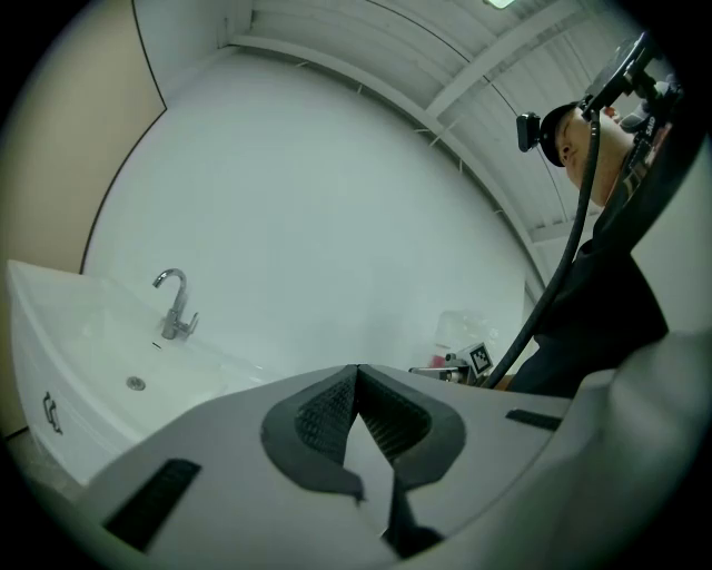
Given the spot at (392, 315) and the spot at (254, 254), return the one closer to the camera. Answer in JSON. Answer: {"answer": "spot at (254, 254)"}
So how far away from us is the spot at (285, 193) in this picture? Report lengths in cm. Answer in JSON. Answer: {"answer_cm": 67.9}
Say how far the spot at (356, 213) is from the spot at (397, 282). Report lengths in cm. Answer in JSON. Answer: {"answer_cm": 41.2}
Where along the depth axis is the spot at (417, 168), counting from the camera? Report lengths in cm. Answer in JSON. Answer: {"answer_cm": 103.9}
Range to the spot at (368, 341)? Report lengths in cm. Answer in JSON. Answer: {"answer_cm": 76.9}
